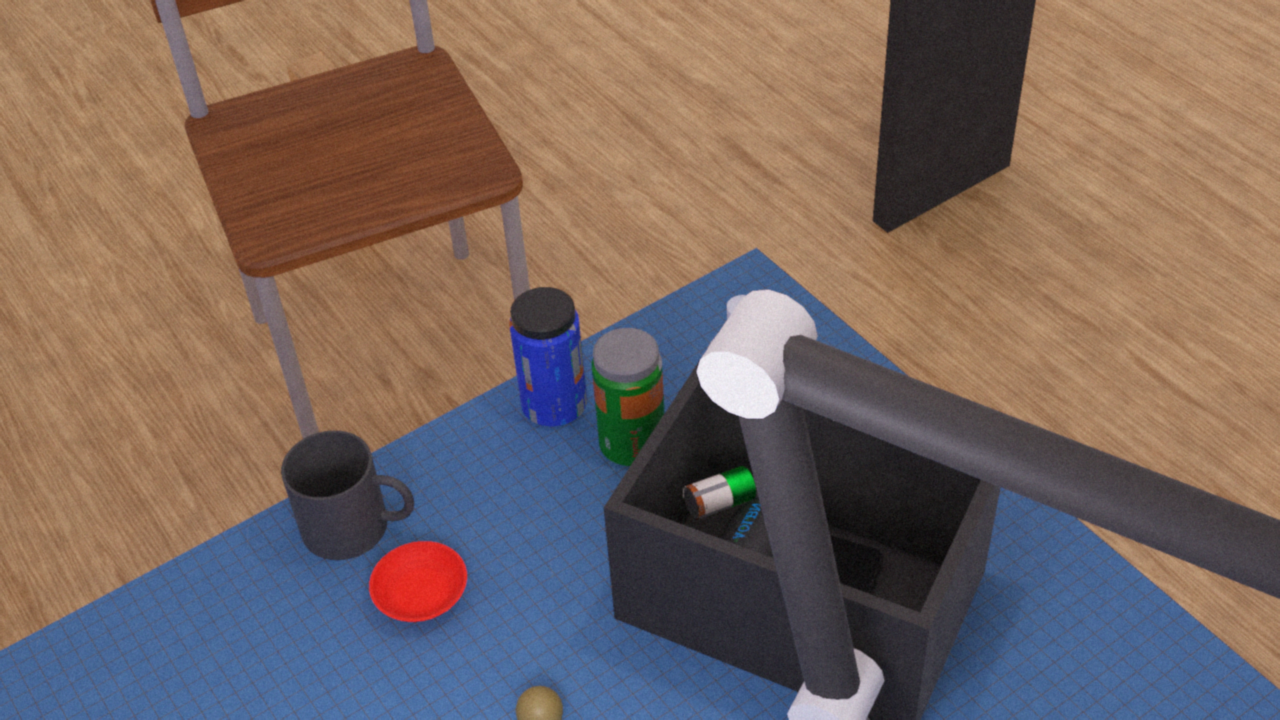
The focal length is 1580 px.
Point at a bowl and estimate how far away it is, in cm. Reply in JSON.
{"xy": [418, 581], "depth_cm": 154.3}
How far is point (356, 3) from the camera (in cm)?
352.8
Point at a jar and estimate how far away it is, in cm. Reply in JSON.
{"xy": [548, 356], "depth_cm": 159.6}
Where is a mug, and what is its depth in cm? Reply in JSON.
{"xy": [346, 512], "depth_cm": 152.3}
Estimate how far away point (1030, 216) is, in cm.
293.3
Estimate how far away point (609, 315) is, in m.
2.802
